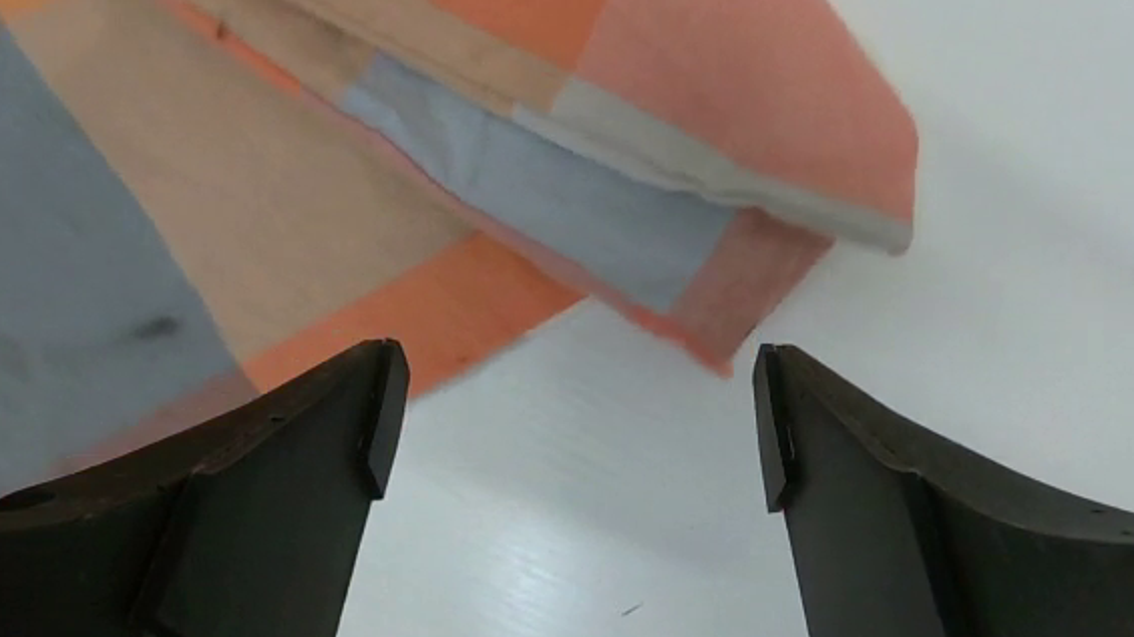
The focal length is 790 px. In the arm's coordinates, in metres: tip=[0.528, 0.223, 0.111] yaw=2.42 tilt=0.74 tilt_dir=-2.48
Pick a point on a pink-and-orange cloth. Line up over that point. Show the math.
Pink-and-orange cloth: at (322, 69)
Going straight down, the gripper lands at: (541, 283)
Error right in the picture: about -0.058 m
Error up in the picture: about 0.060 m
Picture right, in the arm's axes = (cos(yaw), sin(yaw)) = (cos(2.42), sin(2.42)) = (-0.751, 0.661)
Picture up, in the arm's axes = (-sin(yaw), cos(yaw)) = (-0.661, -0.751)
Move = error right * picture right + error up * picture up = -0.058 * (-0.751, 0.661) + 0.060 * (-0.661, -0.751) = (0.004, -0.083) m
Goal = tip + move = (0.528, 0.223) + (0.004, -0.083) = (0.532, 0.140) m
Distance to move = sqrt(0.004^2 + (-0.083)^2) = 0.083 m
Lined up before the move (within 0.02 m)? 0.083 >= 0.02, so no
